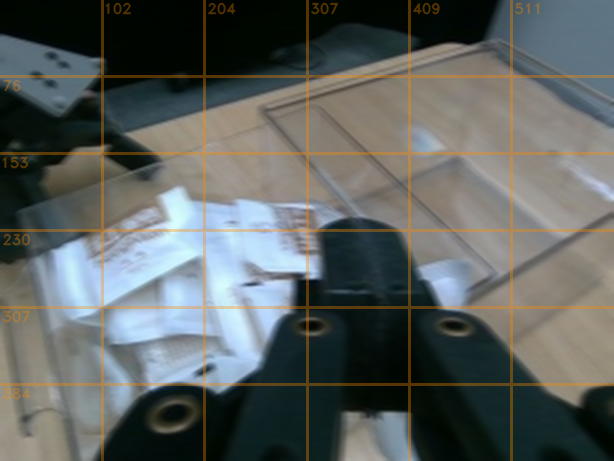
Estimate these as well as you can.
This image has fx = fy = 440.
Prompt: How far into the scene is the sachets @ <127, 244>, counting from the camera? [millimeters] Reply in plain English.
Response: The camera is 215 mm from the sachets @ <127, 244>.

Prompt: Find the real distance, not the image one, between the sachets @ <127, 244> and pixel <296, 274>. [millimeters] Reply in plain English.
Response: 85 mm or so.

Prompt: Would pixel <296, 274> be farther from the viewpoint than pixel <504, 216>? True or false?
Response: False

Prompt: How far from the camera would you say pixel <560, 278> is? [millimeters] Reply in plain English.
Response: Somewhere near 223 mm.

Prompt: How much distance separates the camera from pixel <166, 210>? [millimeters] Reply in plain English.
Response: The depth is 227 mm.

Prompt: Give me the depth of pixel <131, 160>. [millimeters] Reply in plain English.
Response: Around 352 mm.

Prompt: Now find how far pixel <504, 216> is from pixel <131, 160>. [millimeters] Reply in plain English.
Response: Roughly 300 mm.

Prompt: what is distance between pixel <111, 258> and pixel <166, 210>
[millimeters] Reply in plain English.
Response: My estimate is 35 mm.

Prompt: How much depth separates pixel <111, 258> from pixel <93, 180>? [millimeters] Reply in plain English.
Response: Something like 156 mm.

